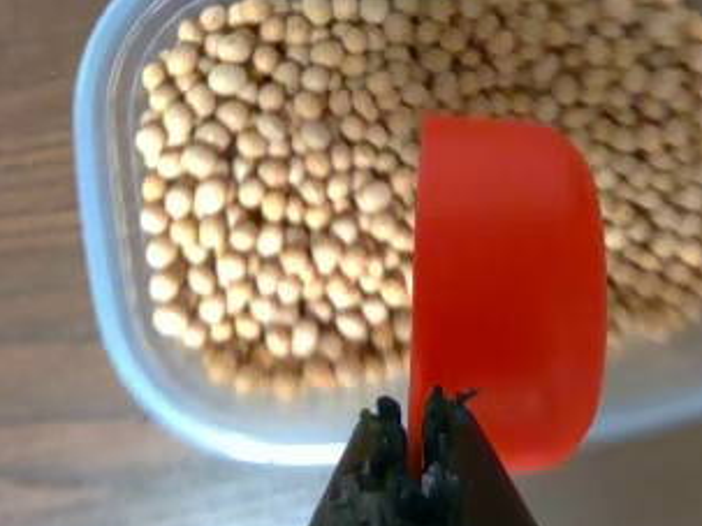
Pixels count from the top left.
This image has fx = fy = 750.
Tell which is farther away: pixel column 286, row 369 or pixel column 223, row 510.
Pixel column 223, row 510.

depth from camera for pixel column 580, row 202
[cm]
11.3 centimeters.

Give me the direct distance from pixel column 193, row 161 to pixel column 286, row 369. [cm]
5.2 centimeters.

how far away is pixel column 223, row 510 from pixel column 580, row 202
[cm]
16.8 centimeters.

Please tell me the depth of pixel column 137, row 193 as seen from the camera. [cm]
16.8 centimeters.

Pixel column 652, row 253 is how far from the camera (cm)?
18.3 centimeters.

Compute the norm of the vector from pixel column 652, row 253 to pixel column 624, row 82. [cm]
4.3 centimeters.

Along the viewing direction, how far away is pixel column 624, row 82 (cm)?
17.7 centimeters.

